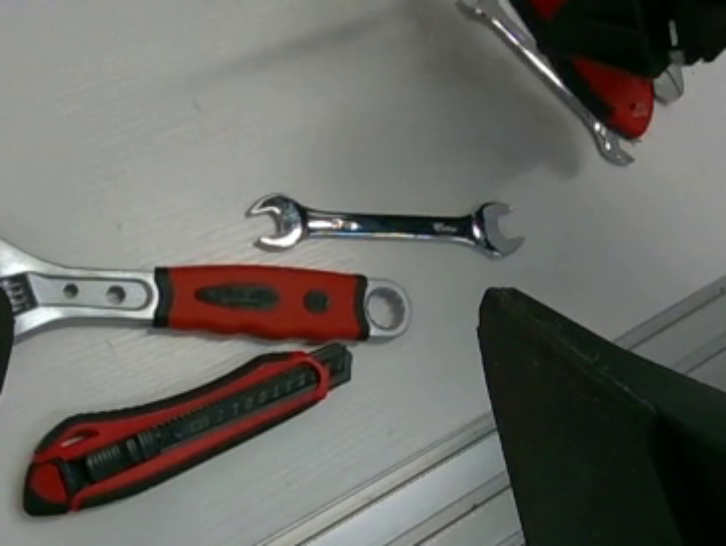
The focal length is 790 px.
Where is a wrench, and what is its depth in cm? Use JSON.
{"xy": [297, 221], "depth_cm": 40.2}
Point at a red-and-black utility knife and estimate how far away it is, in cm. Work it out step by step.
Pixel: (97, 458)
Edges: (24, 481), (349, 377)
Span in the image = √((349 - 24)² + (481 - 377)²) = 341 px
Physical span ≈ 15.3 cm
Distance = focal length × physical span / span in the image = 790 × 15.3 / 341 = 35.4 cm
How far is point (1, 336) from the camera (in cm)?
14.6
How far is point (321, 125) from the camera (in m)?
0.426
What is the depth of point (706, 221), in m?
0.483
